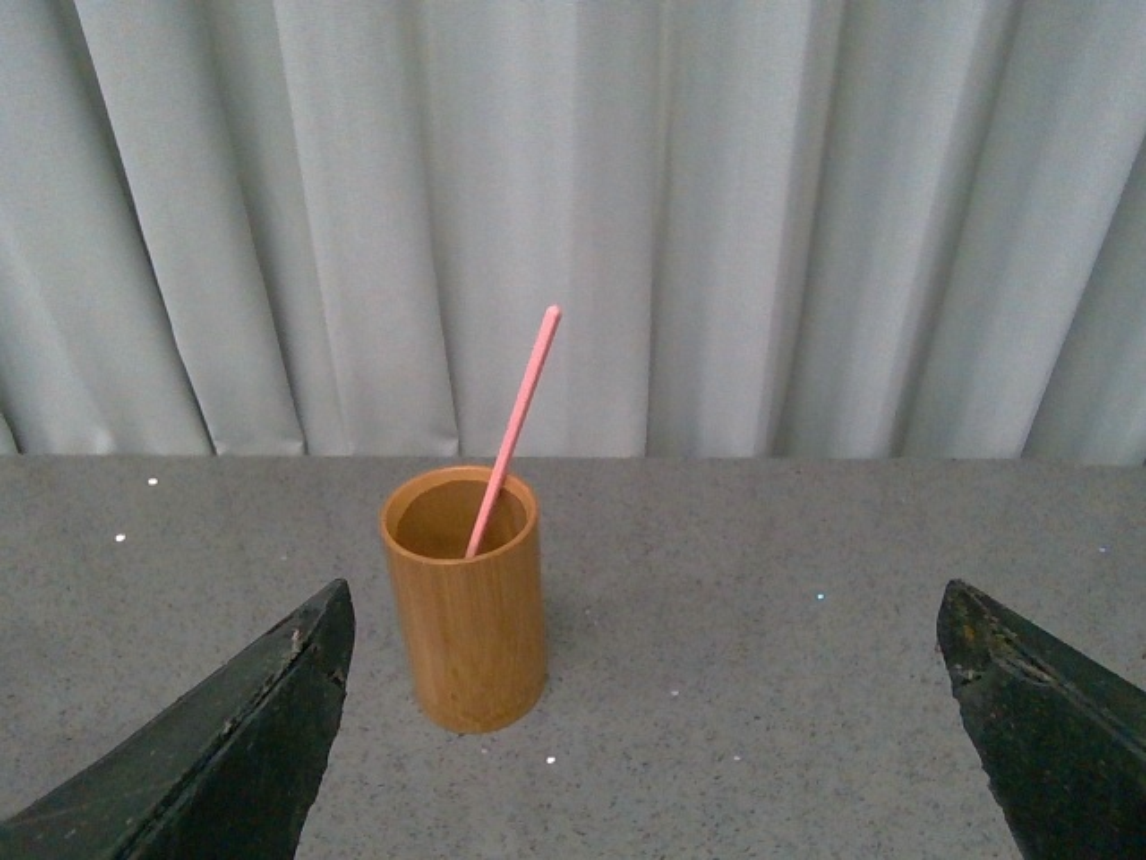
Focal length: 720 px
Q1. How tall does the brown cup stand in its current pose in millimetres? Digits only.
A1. 129

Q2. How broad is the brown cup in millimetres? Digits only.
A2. 75

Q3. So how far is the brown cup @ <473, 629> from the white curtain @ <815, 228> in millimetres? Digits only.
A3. 440

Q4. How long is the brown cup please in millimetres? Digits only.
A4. 148

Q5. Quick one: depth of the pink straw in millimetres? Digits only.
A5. 375

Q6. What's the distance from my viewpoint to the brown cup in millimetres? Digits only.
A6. 358

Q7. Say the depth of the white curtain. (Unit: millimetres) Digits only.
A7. 594

